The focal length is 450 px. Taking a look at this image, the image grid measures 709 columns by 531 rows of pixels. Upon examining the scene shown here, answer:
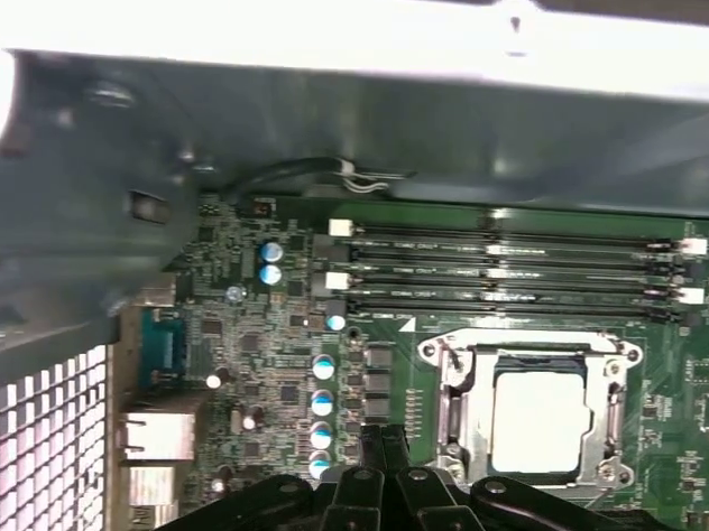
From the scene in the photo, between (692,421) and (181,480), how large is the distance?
0.224 metres

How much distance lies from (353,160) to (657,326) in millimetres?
163

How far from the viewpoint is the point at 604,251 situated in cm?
19.4

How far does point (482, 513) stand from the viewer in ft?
0.331

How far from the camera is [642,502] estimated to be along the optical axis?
0.660 feet

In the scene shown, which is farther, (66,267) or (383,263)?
(383,263)

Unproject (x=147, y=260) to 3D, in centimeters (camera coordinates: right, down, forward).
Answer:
(-5.3, -0.1, 11.3)

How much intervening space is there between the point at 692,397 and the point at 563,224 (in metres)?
0.102

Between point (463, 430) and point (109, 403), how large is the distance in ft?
0.443

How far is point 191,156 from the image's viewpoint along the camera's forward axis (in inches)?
4.50

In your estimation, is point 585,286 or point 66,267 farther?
point 585,286

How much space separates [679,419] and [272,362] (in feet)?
0.613

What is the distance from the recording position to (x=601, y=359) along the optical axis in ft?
0.627

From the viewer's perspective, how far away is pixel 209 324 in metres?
0.181

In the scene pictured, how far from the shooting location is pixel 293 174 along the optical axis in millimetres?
125

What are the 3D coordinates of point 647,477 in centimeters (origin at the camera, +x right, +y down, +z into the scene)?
(13.4, 9.7, 20.1)

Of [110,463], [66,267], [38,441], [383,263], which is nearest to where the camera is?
[66,267]

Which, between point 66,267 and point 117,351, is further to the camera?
point 117,351

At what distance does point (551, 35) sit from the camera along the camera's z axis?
3.9cm

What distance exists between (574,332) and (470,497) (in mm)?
118

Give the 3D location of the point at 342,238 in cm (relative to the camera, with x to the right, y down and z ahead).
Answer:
(-0.5, -1.1, 18.0)

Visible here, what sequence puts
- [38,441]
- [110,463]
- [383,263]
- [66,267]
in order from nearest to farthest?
[66,267] < [38,441] < [110,463] < [383,263]

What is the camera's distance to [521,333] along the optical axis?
193mm
